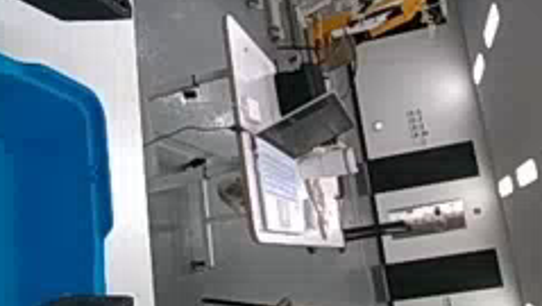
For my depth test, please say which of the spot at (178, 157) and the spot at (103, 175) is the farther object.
The spot at (178, 157).
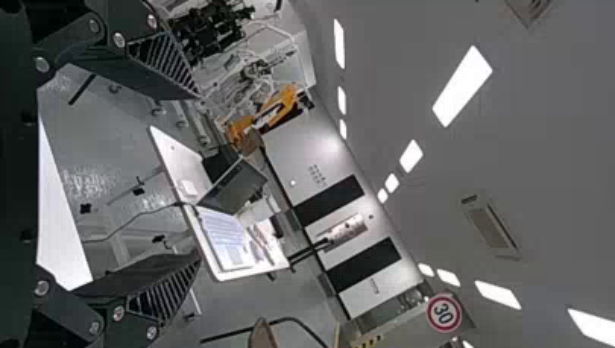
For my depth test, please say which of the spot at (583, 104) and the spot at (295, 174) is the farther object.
The spot at (295, 174).
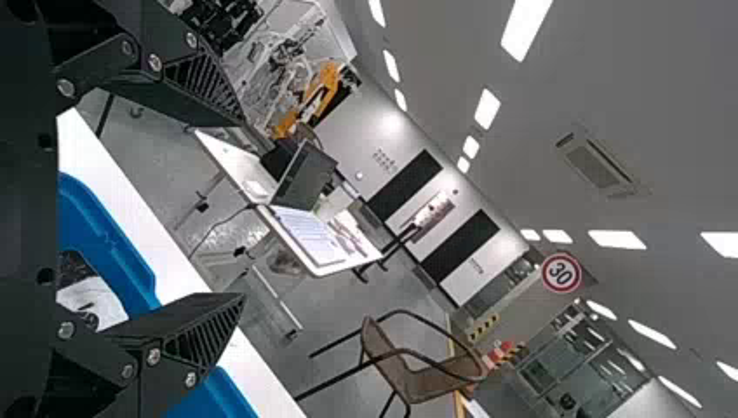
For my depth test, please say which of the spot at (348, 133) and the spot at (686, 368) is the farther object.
The spot at (348, 133).
